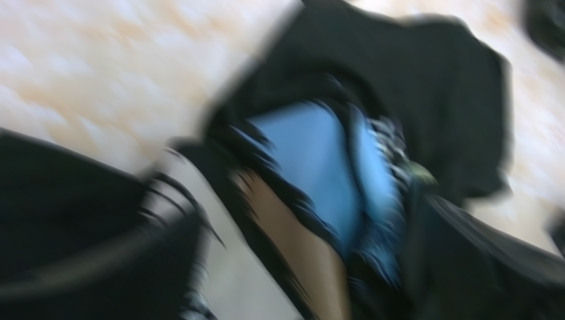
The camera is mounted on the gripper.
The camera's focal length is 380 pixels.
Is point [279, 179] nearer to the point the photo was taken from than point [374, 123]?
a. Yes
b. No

a. Yes

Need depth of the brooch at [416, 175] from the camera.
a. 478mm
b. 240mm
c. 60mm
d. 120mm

b. 240mm

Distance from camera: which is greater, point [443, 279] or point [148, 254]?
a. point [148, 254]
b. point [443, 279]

b. point [443, 279]

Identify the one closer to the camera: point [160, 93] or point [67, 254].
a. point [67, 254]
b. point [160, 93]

a. point [67, 254]

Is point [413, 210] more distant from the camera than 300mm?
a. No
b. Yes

a. No

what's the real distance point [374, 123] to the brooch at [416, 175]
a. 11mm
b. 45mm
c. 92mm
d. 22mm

b. 45mm

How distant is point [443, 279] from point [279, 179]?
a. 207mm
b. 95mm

b. 95mm

